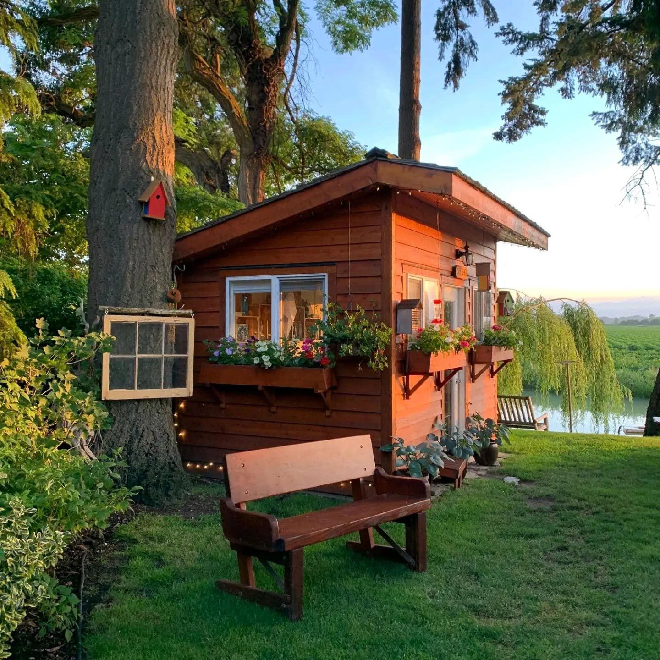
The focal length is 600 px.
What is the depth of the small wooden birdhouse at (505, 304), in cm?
914.1
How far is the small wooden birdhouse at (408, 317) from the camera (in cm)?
566.0
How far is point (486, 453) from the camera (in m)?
7.44
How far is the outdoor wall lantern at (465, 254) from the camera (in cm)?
769.1
